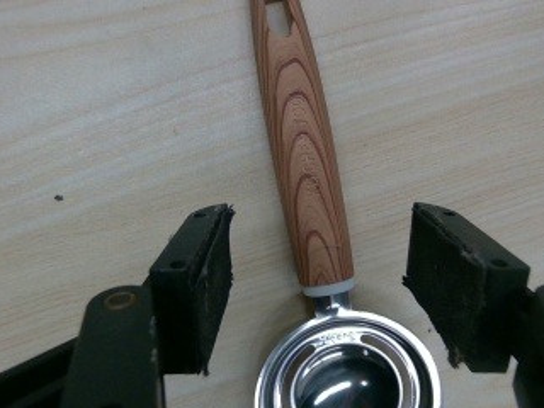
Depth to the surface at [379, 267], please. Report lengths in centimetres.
Roughly 27.6 cm.
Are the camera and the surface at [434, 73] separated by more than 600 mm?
Nope.
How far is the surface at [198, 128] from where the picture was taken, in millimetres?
Roughly 271 mm.
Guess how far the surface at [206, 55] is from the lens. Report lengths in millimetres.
Roughly 268 mm.
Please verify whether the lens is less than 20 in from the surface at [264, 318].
Yep.
